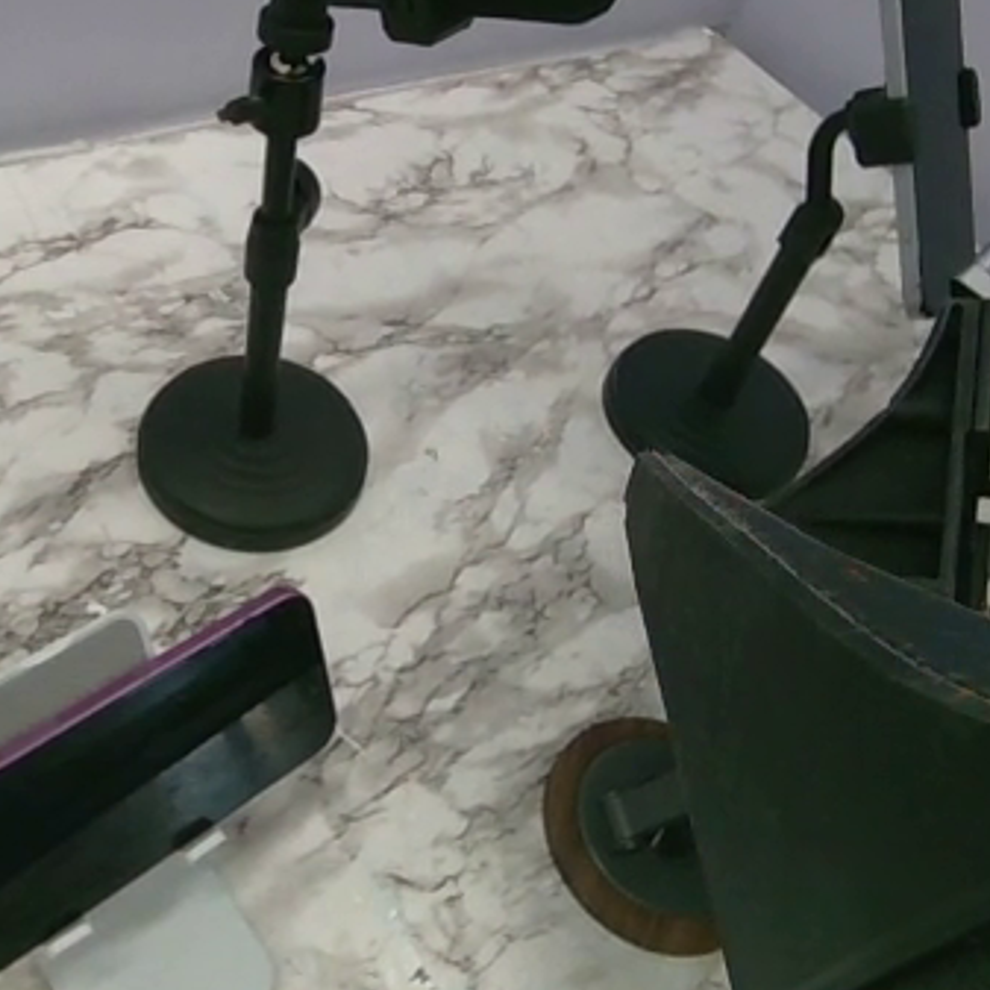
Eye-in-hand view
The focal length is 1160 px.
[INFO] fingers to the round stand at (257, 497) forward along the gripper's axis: 20.4 centimetres
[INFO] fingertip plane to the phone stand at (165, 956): 1.0 centimetres
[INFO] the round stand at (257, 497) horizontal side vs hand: left
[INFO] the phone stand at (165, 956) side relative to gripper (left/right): left
